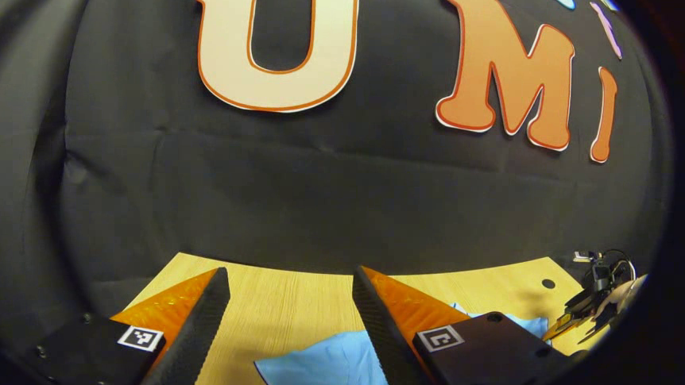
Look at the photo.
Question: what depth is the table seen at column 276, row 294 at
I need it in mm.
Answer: About 504 mm.

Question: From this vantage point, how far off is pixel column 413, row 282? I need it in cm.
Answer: About 59.2 cm.

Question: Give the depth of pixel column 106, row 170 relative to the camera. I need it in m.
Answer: About 0.341 m.

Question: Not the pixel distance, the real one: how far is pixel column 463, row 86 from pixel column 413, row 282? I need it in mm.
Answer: About 507 mm.

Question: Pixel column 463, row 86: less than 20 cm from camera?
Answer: No.

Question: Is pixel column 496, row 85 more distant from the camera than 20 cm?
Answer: Yes.

